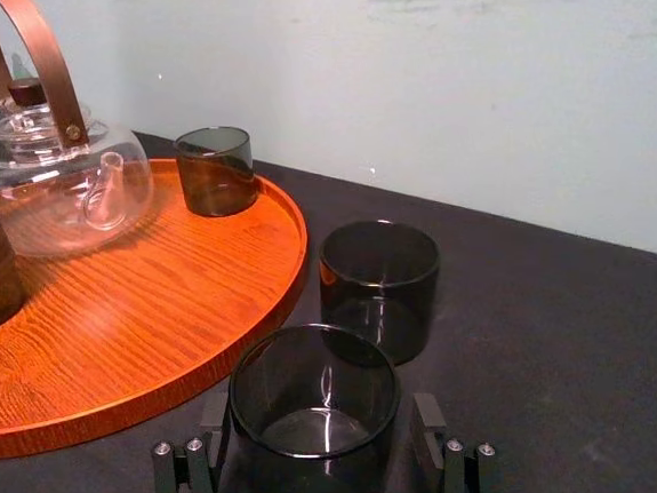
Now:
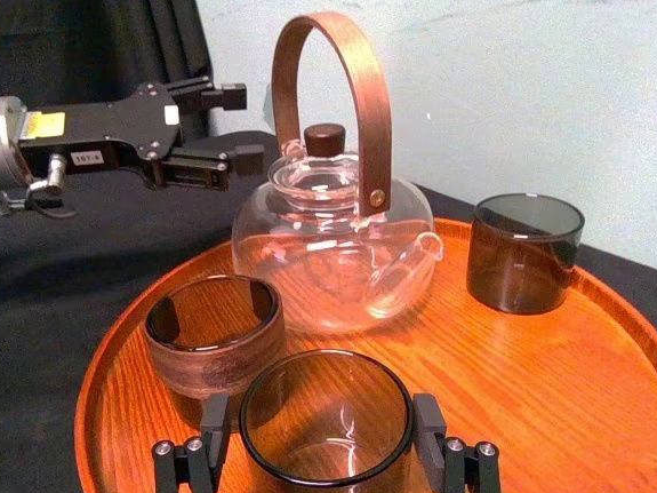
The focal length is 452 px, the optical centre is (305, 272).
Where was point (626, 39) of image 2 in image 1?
[270, 8]
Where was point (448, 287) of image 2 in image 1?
[171, 207]
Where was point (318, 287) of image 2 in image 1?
[47, 215]
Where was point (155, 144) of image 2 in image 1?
out of view
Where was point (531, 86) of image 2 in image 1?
[225, 45]
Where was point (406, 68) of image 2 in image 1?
[132, 33]
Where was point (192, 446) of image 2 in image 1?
on the gripper
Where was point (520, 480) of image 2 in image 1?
[196, 309]
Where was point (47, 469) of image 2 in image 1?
out of view
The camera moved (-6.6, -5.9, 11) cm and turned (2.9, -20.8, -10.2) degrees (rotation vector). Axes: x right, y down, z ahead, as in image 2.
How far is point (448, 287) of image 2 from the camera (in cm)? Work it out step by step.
In image 1: (171, 207)
Lens distortion: small
With the camera's turn undone = (171, 207) rotated by (-2.9, 20.8, 10.2) degrees = (349, 225)
Parallax in x = 349 - 448 = -99 px
Pixels from centre = 349 - 305 = 44 px
Depth = (focal length × move right - pixels from centre × move ahead) / parallax = (452 × (-6.6) - 44 × 11) / (-99) = (-2983.2 - 484) / (-99) = -3467.2 / (-99) = 35.0 cm
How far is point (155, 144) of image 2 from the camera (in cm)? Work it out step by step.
In image 1: out of view, so can't triangulate
Depth ≈ 29.8 cm
